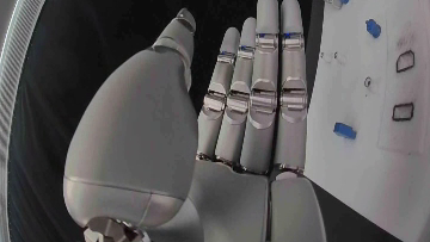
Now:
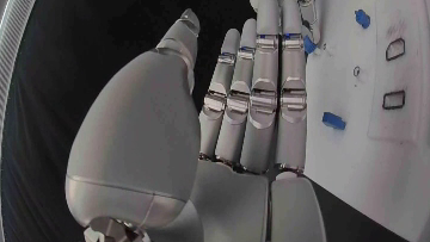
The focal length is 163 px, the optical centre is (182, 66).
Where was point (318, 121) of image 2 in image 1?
[329, 130]
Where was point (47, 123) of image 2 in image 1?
[54, 126]
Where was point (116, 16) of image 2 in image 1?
[122, 20]
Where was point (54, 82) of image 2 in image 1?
[61, 86]
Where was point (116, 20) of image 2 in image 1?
[122, 24]
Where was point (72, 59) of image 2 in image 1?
[79, 63]
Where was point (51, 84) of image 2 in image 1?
[59, 87]
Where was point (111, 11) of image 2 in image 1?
[117, 15]
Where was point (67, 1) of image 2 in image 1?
[73, 6]
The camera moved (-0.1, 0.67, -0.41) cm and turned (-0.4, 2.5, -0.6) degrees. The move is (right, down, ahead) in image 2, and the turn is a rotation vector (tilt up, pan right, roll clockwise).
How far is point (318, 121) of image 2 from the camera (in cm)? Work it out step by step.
In image 1: (329, 130)
Lens distortion: too large to triangulate
Estimated depth ≈ 17.1 cm
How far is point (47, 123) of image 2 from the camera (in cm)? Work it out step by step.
In image 1: (54, 126)
Lens distortion: too large to triangulate
Estimated depth ≈ 70.9 cm
